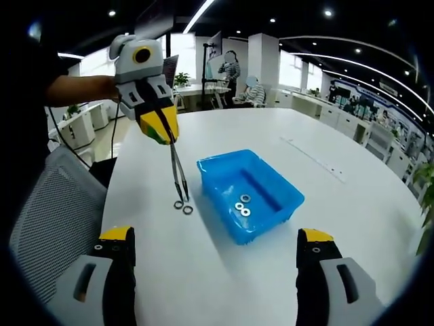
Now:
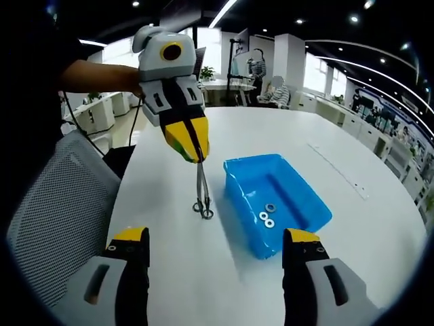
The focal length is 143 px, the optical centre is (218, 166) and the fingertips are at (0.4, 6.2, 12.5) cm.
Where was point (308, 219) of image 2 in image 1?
[281, 204]
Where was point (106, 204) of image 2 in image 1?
[96, 216]
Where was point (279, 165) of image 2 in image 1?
[251, 159]
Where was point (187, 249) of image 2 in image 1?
[172, 244]
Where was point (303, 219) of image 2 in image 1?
[277, 205]
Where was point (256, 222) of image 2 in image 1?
[232, 212]
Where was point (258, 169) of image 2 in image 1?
[231, 165]
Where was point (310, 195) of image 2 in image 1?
[282, 182]
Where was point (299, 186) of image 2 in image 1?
[270, 176]
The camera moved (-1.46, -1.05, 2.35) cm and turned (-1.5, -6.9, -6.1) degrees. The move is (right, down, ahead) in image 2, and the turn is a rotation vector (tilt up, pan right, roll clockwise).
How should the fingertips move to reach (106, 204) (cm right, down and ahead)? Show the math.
In image 1: (96, 216)
Lens distortion: too large to triangulate
Depth ≈ 21.7 cm
Right of the camera ≈ -22.4 cm
Down from the camera ≈ 7.8 cm
Offset = (right, down, depth) - fingertips = (-22.4, 7.8, 21.7) - (0.4, 6.2, 12.5) = (-22.8, 1.6, 9.2) cm
If I closed now, would that point be between the fingertips? no
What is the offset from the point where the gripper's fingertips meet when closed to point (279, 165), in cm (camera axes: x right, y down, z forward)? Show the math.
In image 1: (251, 159)
Lens distortion: small
Without the rotation = (251, 159) rotated by (1.5, 6.9, 6.1) degrees = (271, 160)
Parallax in x = 271 - 279 = -8 px, too small to triangulate
Depth ≈ 26.6 cm
Right of the camera ≈ 12.2 cm
Down from the camera ≈ -0.2 cm
Offset = (right, down, depth) - fingertips = (12.2, -0.2, 26.6) - (0.4, 6.2, 12.5) = (11.8, -6.4, 14.1) cm
If I closed now, would that point be between the fingertips? no
